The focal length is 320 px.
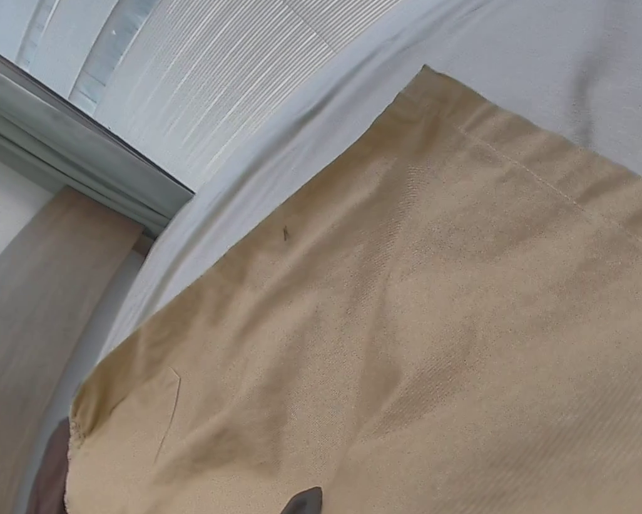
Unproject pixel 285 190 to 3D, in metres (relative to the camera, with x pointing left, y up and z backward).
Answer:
(0.037, 0.069, -0.340)

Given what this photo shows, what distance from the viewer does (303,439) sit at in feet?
0.355

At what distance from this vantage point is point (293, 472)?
9.9cm

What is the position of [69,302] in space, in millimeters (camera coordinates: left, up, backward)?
(845, -114, -920)

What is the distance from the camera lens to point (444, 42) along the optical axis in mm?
296

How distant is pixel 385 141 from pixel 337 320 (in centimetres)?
10.4

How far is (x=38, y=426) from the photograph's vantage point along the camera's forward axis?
63.9 cm

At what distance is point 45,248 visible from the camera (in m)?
0.960

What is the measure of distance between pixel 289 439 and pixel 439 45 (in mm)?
368

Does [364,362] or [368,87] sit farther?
[368,87]

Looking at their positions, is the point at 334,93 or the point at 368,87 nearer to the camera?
the point at 368,87

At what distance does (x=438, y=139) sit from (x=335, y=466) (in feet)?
0.498

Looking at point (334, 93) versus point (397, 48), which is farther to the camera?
point (334, 93)

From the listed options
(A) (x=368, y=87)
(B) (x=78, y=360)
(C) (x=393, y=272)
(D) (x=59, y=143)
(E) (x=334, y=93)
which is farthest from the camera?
(D) (x=59, y=143)

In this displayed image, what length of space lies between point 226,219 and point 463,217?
401 millimetres

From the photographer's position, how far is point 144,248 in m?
1.292

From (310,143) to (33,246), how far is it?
1143mm

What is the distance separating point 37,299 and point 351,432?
120.2cm

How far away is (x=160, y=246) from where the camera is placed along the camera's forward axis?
1.068 m

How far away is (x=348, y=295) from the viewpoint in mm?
138

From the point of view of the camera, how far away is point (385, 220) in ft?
0.489

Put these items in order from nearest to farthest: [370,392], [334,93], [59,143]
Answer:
[370,392] < [334,93] < [59,143]

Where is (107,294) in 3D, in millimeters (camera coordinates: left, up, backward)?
(789, -109, -1065)
